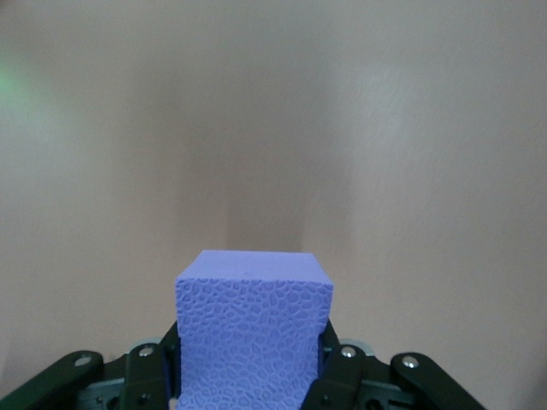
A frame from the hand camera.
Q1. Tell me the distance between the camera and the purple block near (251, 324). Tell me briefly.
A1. Roughly 12.8cm from the viewpoint.

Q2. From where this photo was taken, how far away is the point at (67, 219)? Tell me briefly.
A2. It's roughly 30.9cm from the lens.

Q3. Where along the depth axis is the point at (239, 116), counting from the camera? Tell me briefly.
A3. The point at (239, 116) sits about 30.6cm away.

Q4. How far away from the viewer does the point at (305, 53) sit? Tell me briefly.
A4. About 31.0cm from the camera.

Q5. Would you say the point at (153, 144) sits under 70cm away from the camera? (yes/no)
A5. Yes

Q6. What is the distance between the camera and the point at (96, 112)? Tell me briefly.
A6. It's roughly 32.9cm from the lens.

